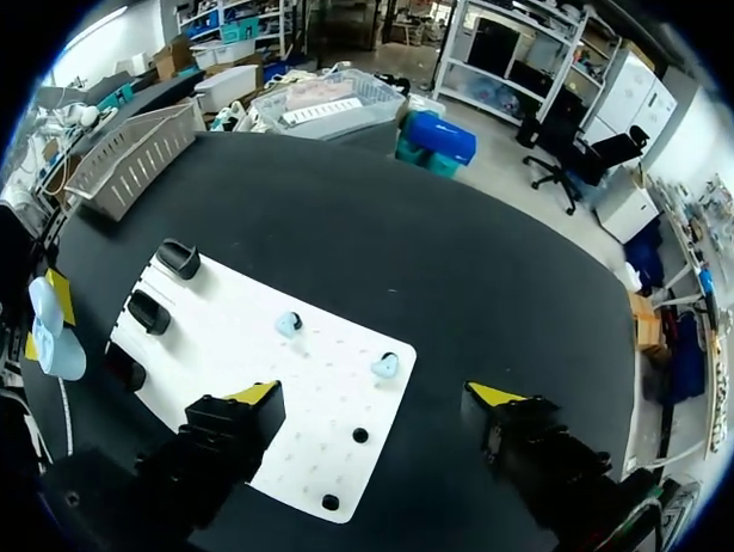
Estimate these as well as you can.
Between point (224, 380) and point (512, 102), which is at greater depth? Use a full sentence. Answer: Given point (224, 380) and point (512, 102), the farther one from the lens is point (512, 102).
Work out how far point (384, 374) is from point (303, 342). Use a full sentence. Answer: The vector from point (384, 374) to point (303, 342) has a length of 2.9 inches.
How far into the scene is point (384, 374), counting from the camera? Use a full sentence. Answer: Measured from the camera, point (384, 374) is 5.9 inches away.
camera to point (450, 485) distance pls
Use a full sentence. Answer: The range from the camera to point (450, 485) is 5.7 inches.
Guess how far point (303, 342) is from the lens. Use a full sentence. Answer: The camera's distance to point (303, 342) comes out to 7.4 inches.
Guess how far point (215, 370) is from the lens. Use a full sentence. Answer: The camera's distance to point (215, 370) comes out to 6.6 inches.
